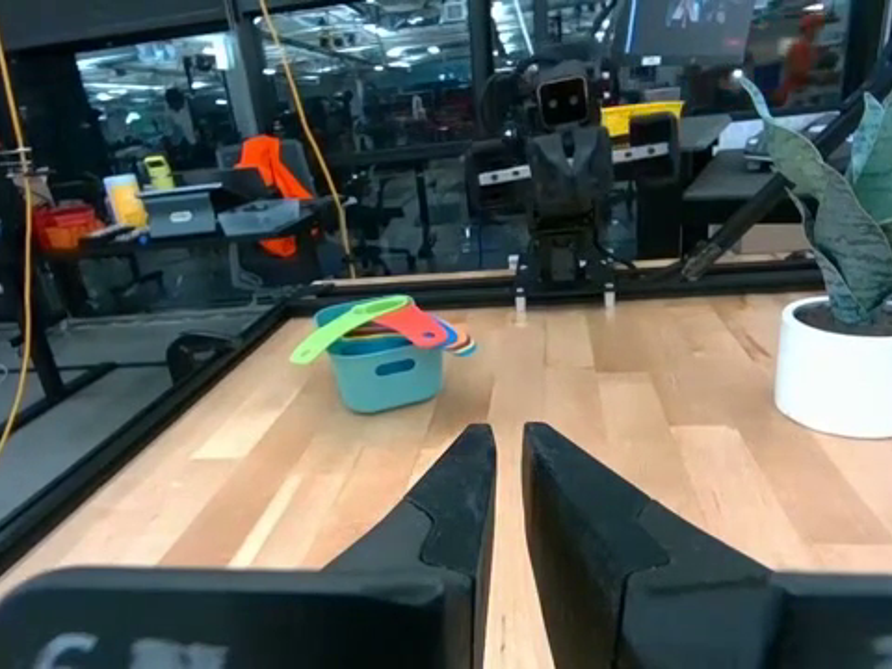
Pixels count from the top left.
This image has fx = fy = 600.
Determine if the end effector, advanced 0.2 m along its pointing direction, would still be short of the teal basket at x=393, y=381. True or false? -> true
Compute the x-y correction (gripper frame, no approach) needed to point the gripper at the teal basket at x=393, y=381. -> left: 0.058 m and down: 0.150 m
